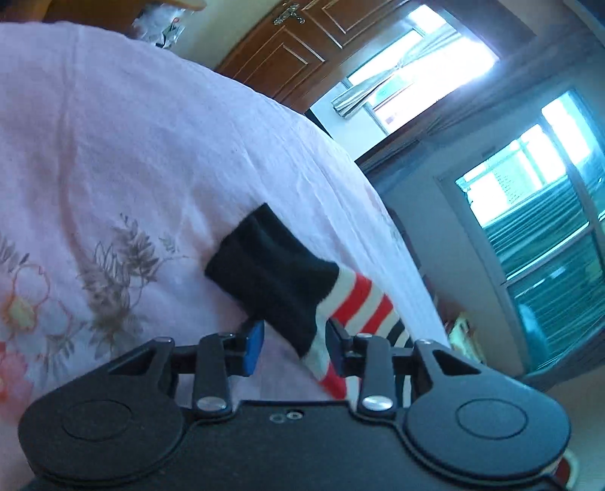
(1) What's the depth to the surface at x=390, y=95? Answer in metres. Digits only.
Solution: 2.97
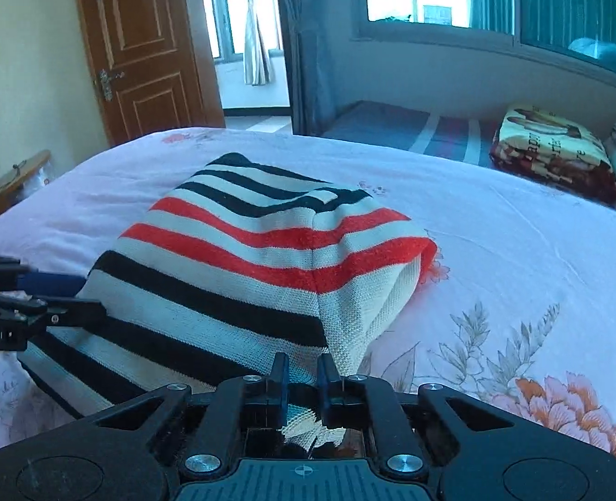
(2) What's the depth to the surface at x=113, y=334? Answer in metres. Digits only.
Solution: 0.16
